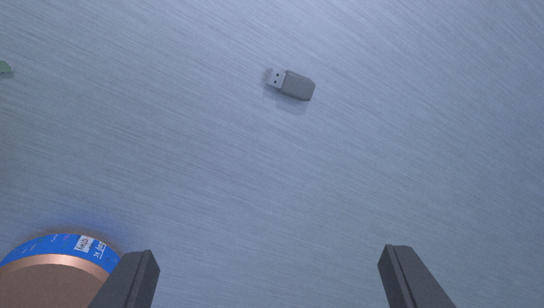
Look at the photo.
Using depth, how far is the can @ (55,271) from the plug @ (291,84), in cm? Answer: approximately 19.7 cm
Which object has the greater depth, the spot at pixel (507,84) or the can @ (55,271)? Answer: the spot at pixel (507,84)
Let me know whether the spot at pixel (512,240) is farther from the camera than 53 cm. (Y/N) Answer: N
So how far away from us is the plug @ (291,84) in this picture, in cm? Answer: approximately 22.9 cm
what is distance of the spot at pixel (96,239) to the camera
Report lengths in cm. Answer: approximately 22.6 cm
